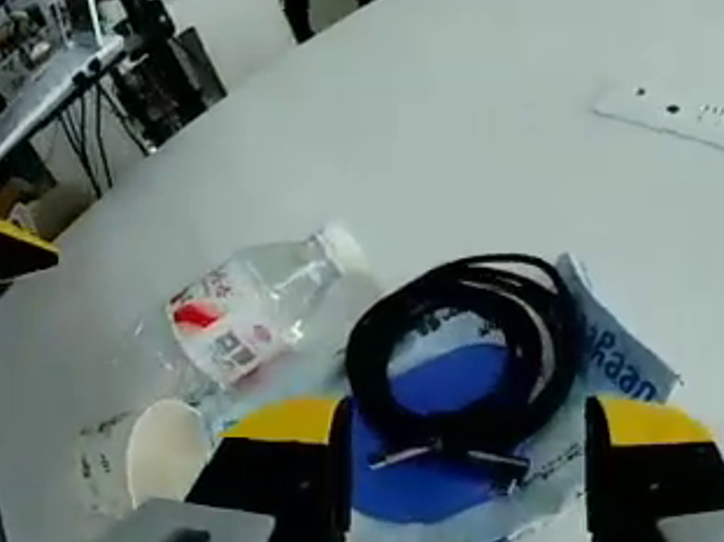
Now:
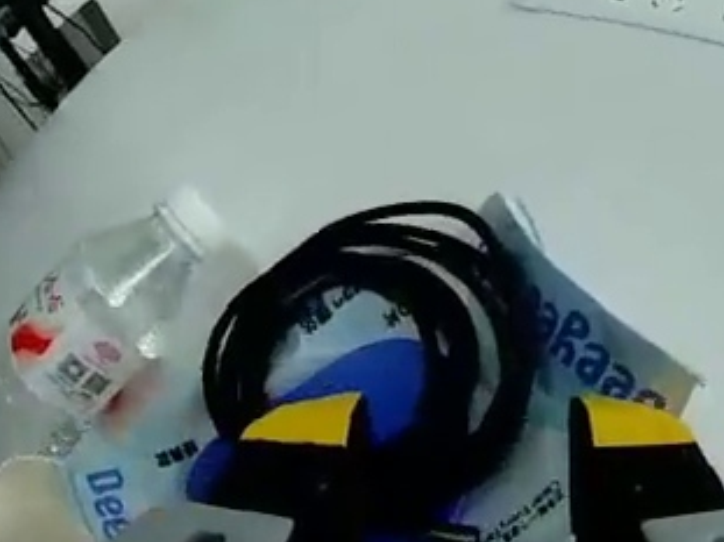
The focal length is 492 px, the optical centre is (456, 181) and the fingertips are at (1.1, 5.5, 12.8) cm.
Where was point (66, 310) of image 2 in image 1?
[233, 298]
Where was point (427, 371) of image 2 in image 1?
[506, 365]
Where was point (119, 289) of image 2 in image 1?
[276, 288]
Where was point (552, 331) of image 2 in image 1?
[592, 344]
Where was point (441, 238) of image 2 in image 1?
[524, 280]
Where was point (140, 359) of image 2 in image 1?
[282, 344]
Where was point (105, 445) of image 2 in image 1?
[239, 405]
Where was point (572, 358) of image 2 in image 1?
[602, 361]
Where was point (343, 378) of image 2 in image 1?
[440, 368]
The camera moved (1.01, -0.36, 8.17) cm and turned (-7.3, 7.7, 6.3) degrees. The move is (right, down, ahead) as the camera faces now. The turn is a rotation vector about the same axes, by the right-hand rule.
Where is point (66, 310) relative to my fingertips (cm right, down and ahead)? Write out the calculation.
Match in image 1: (233, 298)
Lens distortion: too large to triangulate
Estimated depth ≈ 14.3 cm
Right of the camera ≈ -15.3 cm
Down from the camera ≈ 5.1 cm
From the fingertips = (right, down, depth) − fingertips = (-15.3, 5.1, 14.3) − (1.1, 5.5, 12.8) = (-16.4, -0.4, 1.5) cm
Between the fingers? no
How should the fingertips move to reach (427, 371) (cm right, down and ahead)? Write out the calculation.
Match in image 1: (506, 365)
Lens distortion: small
Corrected for the turn = (506, 365) rotated by (7.3, -7.7, -6.3) degrees = (455, 293)
Shift in y = 293 − 371 = -78 px
Pixels from centre = 293 − 181 = 112 px
Depth = (focal length × move down − pixels from centre × move ahead) ÷ shift = (492 × (-0.36) − 112 × 8.17) ÷ (-78) = (-177.12 − 915.04) ÷ (-78) = -1092.16 ÷ (-78) = 14.0 cm
Right of the camera ≈ -0.9 cm
Down from the camera ≈ 5.7 cm
From the fingertips = (right, down, depth) − fingertips = (-0.9, 5.7, 14.0) − (1.1, 5.5, 12.8) = (-2.0, 0.2, 1.2) cm
Between the fingers? maybe
